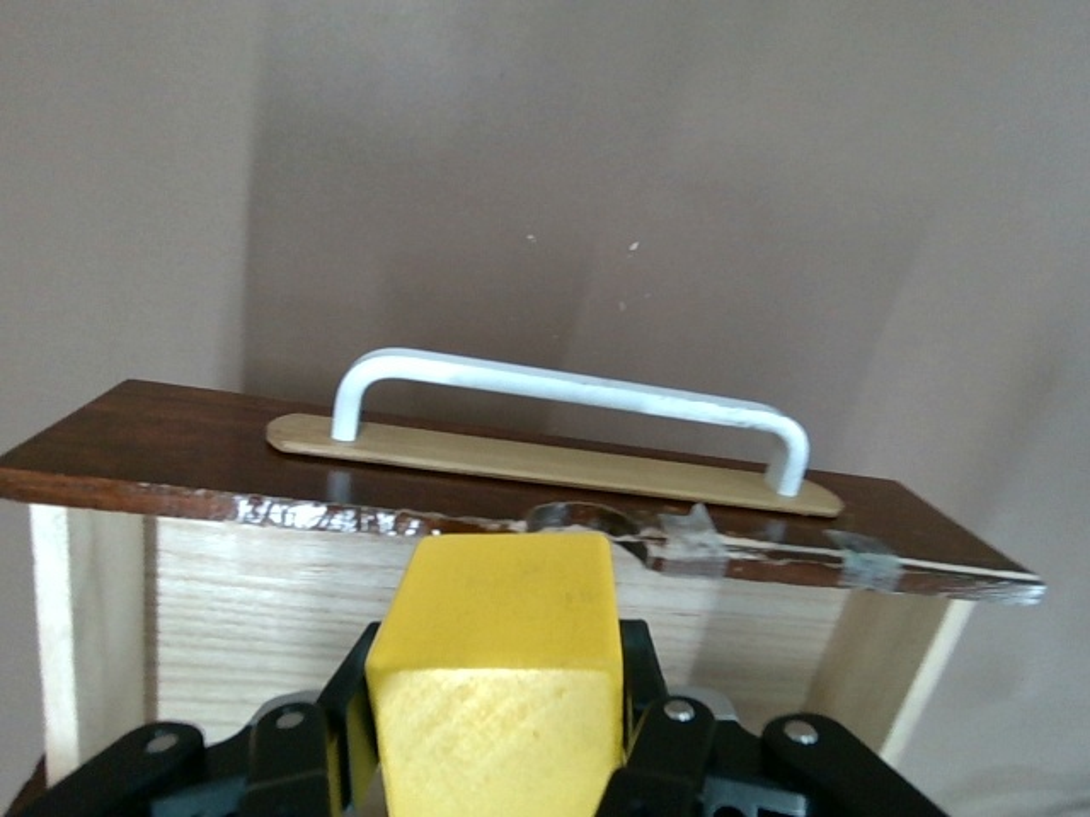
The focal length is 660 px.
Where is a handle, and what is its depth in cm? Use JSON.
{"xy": [384, 365], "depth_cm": 20.0}
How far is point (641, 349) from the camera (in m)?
0.362
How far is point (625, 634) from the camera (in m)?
0.148
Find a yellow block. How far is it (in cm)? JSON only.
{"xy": [494, 662], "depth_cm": 11.8}
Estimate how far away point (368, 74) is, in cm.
29.3
